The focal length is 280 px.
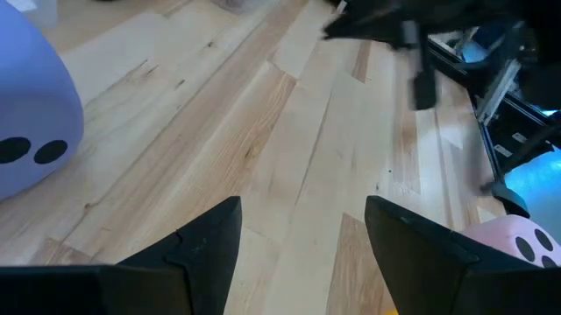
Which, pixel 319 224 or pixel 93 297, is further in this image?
pixel 319 224

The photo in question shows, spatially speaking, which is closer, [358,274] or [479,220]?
[358,274]

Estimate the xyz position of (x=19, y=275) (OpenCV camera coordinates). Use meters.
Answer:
(-0.032, 0.014, 0.034)

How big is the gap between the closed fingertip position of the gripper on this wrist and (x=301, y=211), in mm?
124

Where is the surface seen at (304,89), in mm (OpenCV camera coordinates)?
(26, -82, 331)

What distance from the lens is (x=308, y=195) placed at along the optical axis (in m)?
0.244

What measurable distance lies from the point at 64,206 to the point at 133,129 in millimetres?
71

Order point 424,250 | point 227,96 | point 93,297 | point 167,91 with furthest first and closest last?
1. point 227,96
2. point 167,91
3. point 424,250
4. point 93,297

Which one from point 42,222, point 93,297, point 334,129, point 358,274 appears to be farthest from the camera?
point 334,129

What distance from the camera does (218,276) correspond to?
7.8 centimetres

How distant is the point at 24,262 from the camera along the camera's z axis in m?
0.143

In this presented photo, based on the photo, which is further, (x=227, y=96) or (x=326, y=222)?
(x=227, y=96)

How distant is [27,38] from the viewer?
0.125m

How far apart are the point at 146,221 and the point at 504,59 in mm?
620

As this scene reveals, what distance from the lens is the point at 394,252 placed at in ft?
0.280

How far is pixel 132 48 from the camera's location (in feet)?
0.839

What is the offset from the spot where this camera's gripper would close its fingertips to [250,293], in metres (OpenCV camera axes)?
(-0.030, 0.066, 0.070)

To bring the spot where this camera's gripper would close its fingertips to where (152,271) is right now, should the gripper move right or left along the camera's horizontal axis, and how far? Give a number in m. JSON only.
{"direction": "left", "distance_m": 0.031}

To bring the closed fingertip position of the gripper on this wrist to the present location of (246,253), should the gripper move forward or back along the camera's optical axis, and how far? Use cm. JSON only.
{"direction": "forward", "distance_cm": 8.3}

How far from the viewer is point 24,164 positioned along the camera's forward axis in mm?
144

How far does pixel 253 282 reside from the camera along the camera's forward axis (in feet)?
0.603

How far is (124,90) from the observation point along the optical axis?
0.745 ft

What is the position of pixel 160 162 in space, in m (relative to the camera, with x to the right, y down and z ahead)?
(-0.088, 0.001, 0.205)

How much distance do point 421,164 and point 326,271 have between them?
20.5 cm

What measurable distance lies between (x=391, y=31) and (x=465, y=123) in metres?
0.313

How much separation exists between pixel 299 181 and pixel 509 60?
1.622ft

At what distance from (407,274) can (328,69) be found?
0.341 m
